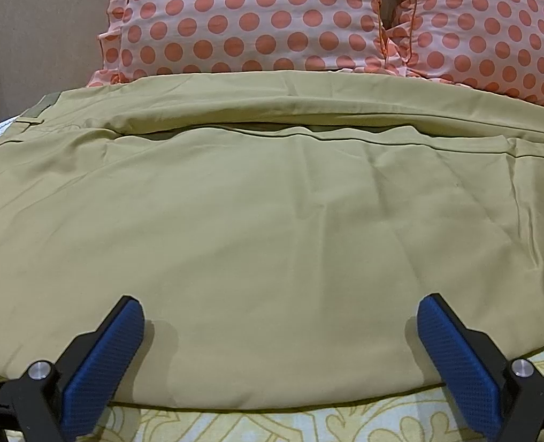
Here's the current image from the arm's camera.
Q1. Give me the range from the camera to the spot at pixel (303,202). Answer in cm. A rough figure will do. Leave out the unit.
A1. 17

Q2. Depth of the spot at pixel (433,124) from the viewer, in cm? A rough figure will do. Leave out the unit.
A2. 26

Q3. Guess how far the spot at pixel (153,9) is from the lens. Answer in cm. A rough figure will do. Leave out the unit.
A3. 39

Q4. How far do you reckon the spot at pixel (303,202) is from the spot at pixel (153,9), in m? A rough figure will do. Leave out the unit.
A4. 0.42

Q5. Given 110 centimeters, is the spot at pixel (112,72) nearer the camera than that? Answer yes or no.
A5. yes

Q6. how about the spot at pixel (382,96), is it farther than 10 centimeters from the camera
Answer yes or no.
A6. yes

